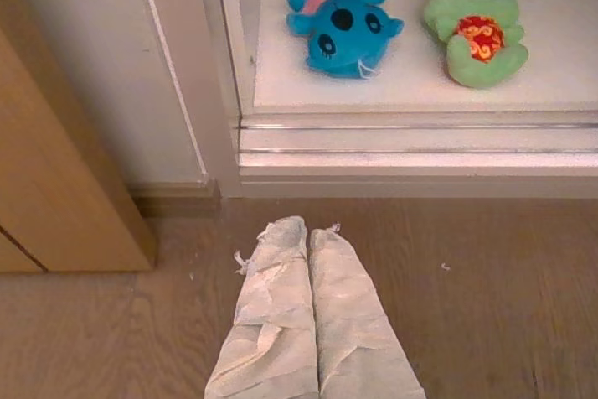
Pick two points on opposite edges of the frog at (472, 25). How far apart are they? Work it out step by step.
True size ≈ 11.6 cm
Endpoints: (441, 41), (516, 5)
Size in the image = √((516 - 441)² + (41 - 5)²) = 83 px
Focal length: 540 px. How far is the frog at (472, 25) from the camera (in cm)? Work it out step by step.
Depth = focal length × true size / size in the image = 540 × 11.6 / 83 = 75.5 cm
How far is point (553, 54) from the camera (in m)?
0.820
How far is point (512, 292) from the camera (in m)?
0.765
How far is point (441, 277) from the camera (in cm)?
78.4
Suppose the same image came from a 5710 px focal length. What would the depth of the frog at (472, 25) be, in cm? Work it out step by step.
Depth = focal length × true size / size in the image = 5710 × 11.6 / 83 = 798.0 cm
